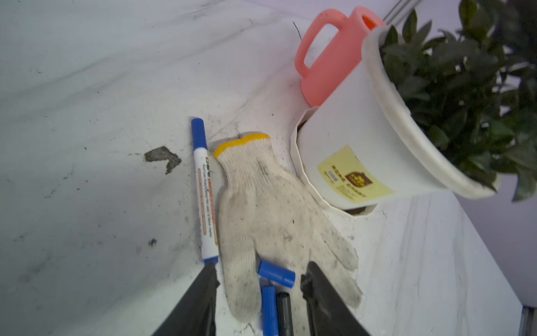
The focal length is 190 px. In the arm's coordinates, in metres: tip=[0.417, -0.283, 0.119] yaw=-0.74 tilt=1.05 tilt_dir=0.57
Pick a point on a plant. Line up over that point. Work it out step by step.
Plant: at (465, 87)
Spot straight below the gripper: (218, 278)
Error right in the picture ~ 0.119 m
Error up in the picture ~ 0.104 m
Picture right, in the arm's axes = (cos(yaw), sin(yaw)) = (cos(-0.74), sin(-0.74)) = (0.738, -0.674)
Picture up, in the arm's axes = (-sin(yaw), cos(yaw)) = (0.674, 0.738)
Move = error right * picture right + error up * picture up = 0.119 * (0.738, -0.674) + 0.104 * (0.674, 0.738) = (0.158, -0.003) m
Goal = tip + move = (0.417, -0.283) + (0.158, -0.003) = (0.575, -0.286) m
Length of the move = sqrt(0.158**2 + (-0.003)**2) = 0.158 m
Lined up to begin with (within 0.02 m)? 0.158 >= 0.02, so no
